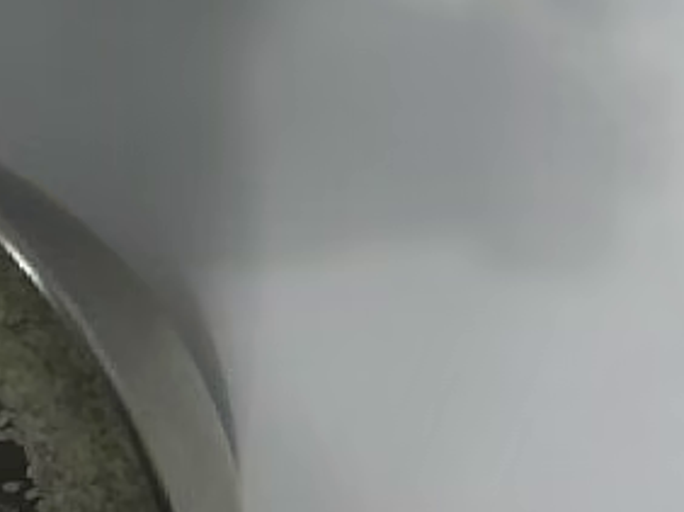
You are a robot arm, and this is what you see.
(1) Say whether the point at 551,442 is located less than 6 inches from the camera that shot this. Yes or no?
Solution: No
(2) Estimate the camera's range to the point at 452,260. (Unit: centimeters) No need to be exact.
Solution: That's 27 centimeters.
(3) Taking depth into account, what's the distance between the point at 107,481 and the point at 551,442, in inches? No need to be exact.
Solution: I'd say 4 inches.
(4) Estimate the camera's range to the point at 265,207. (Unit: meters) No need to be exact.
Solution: About 0.28 meters from the camera.
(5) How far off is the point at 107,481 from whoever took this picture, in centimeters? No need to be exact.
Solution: Roughly 28 centimeters.
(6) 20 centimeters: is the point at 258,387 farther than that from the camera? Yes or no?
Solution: Yes
